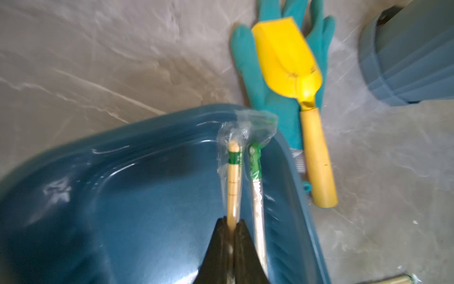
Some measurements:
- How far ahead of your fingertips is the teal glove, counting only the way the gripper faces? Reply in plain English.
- The forward distance from the fingertips along the gripper's pointing direction to the teal glove is 9.4 cm.
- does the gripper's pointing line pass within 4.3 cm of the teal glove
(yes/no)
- no
